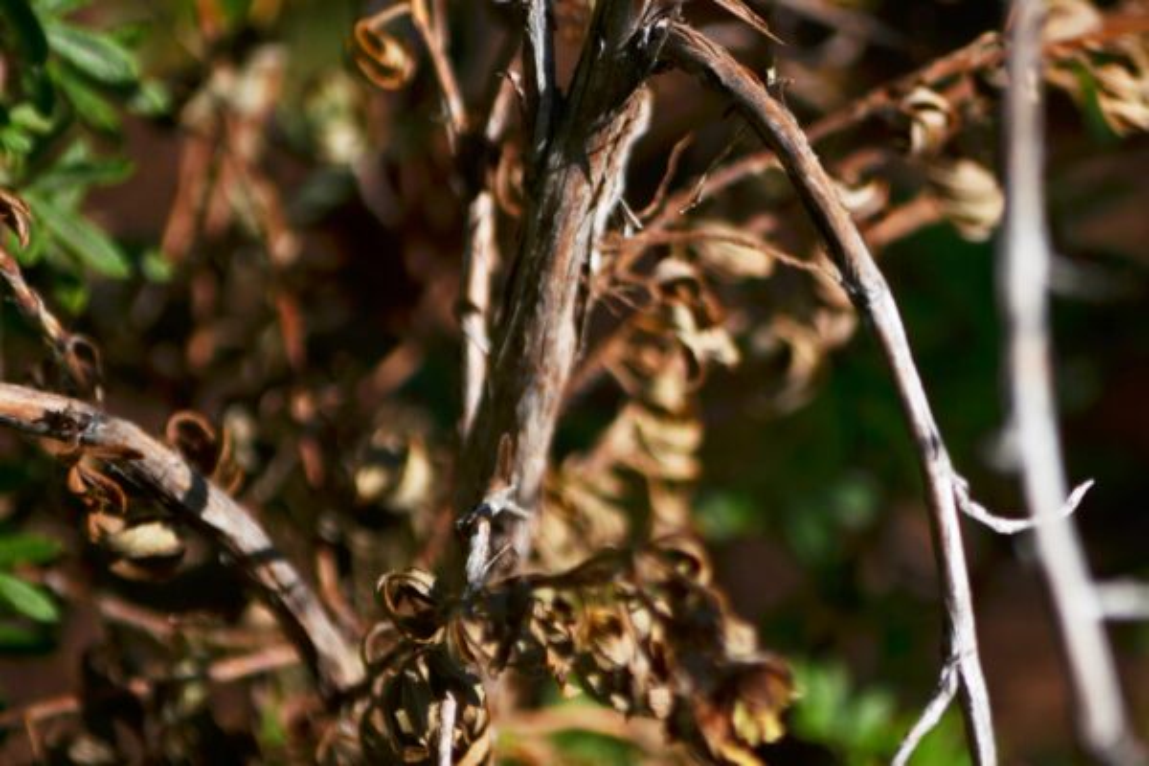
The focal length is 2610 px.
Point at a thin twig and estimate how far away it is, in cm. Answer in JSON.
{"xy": [1015, 523], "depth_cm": 31.4}
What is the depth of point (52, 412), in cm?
33.3
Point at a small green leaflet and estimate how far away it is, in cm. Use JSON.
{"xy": [81, 238], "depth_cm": 39.6}
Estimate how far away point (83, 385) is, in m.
0.352
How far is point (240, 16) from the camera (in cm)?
47.0
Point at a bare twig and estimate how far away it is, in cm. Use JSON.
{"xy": [479, 272], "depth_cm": 37.2}
